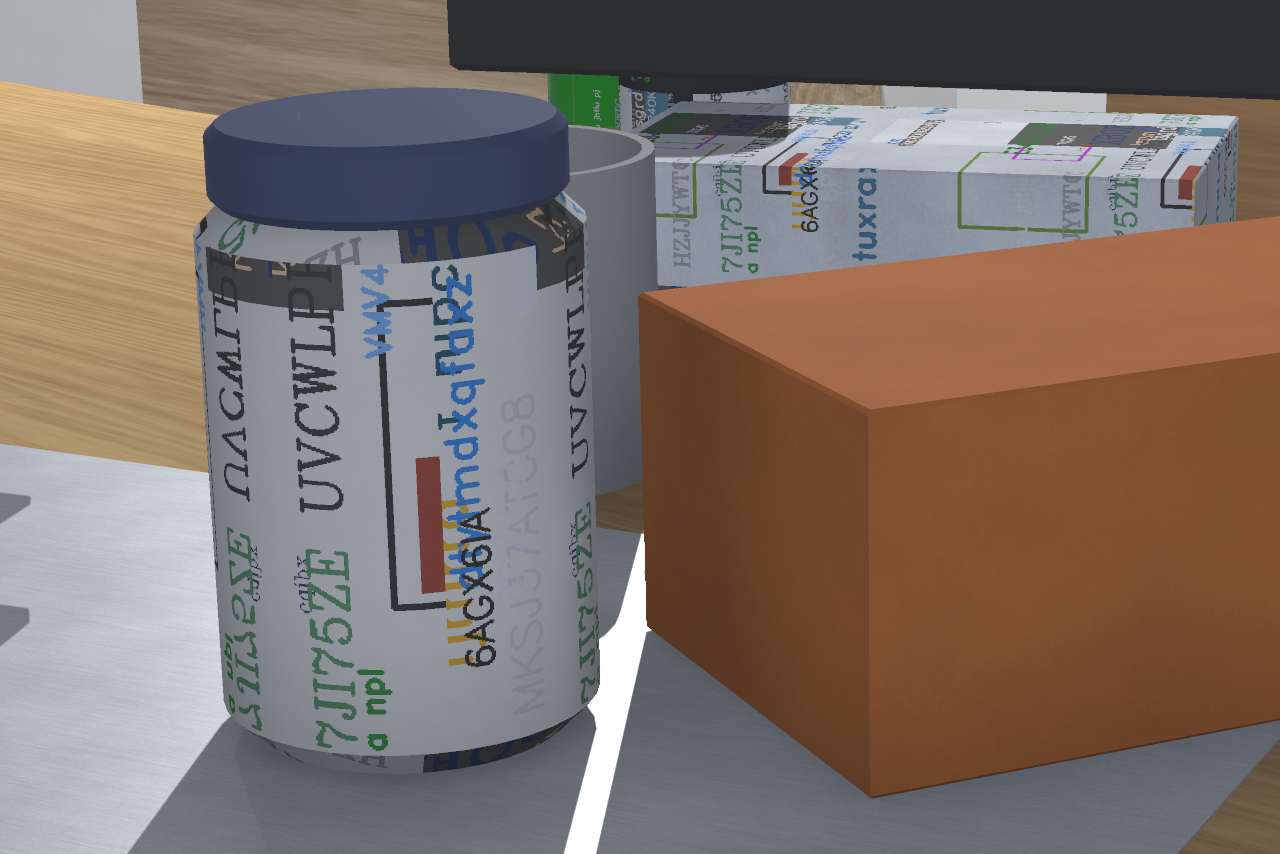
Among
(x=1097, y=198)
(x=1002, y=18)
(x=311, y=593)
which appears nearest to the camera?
(x=1002, y=18)

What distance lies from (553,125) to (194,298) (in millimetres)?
413

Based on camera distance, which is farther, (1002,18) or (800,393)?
(800,393)

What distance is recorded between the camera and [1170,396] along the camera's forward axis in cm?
54.8

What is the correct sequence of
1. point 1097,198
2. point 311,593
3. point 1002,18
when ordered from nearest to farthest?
point 1002,18 < point 311,593 < point 1097,198

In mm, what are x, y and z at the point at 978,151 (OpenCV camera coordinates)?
(91, -74, 819)

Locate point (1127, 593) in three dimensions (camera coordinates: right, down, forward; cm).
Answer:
(8.9, 3.1, 55.5)

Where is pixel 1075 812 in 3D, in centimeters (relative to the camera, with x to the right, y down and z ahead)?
(7.7, 6.8, 53.7)

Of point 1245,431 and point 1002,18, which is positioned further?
point 1245,431

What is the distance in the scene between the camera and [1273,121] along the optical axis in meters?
2.61

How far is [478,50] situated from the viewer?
17.67 inches

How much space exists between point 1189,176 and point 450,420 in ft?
0.99

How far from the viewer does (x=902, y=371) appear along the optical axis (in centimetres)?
55.0

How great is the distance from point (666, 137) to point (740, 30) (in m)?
0.42

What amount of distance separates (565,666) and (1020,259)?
0.464 ft

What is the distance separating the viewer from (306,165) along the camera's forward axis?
53.0 centimetres

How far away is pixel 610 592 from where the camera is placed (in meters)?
0.66

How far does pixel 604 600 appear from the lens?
0.66 meters

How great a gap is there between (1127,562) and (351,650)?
0.14 metres

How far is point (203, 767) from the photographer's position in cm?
56.8

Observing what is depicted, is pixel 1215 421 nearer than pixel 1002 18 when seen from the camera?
No

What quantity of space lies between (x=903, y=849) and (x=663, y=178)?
1.071 ft

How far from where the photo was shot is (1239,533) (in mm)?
562
